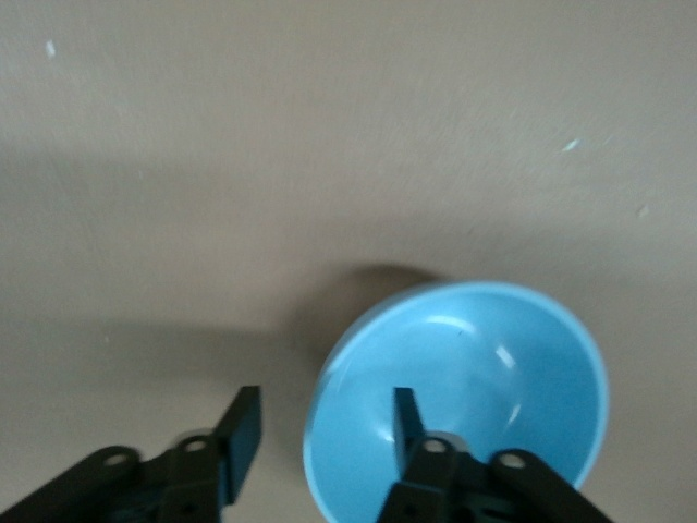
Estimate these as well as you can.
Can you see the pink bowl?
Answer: No.
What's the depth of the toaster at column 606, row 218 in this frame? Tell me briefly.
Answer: I don't see the toaster anywhere in the frame.
